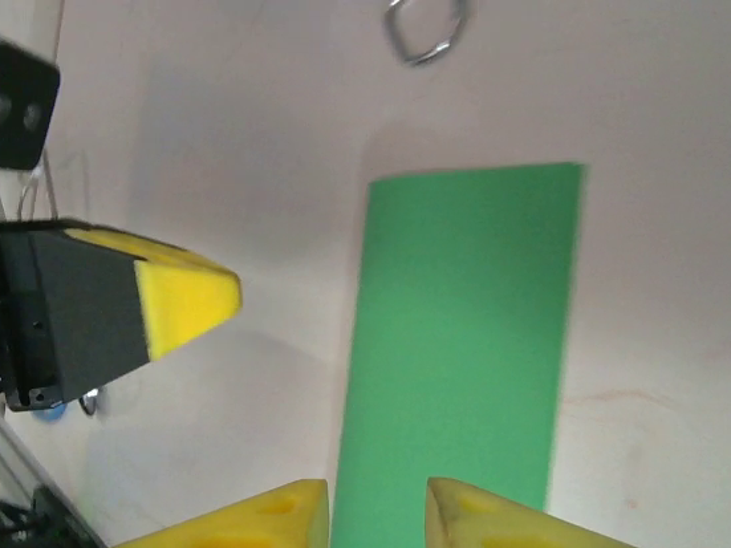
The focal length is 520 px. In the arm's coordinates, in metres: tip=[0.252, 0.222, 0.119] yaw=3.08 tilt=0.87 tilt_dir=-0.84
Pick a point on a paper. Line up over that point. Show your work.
Paper: pixel (472, 345)
Where the gripper would land: (585, 443)
Gap right in the image ≈ -0.043 m
Gap up in the image ≈ 0.035 m
Image right, in the arm's axes = (cos(yaw), sin(yaw)) = (cos(3.08), sin(3.08)) = (-0.998, 0.062)
Image up, in the arm's axes = (-sin(yaw), cos(yaw)) = (-0.062, -0.998)
Move = gap right * image right + gap up * image up = -0.043 * (-0.998, 0.062) + 0.035 * (-0.062, -0.998) = (0.041, -0.038) m
New position = tip + move = (0.252, 0.222) + (0.041, -0.038) = (0.293, 0.184) m
Distance to move = sqrt(0.041^2 + (-0.038)^2) = 0.056 m
Already lined up (within 0.02 m)? 0.056 >= 0.02, so no
